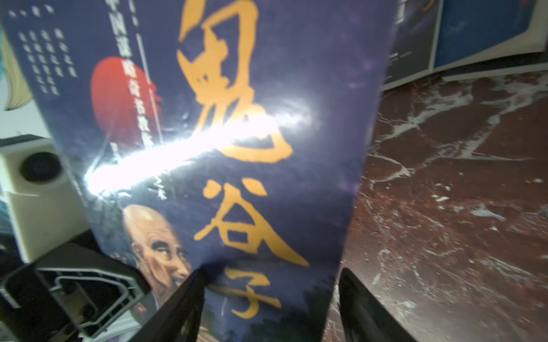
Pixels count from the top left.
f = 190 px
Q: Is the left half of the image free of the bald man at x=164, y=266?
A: No.
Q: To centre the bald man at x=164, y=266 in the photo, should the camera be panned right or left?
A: Left.
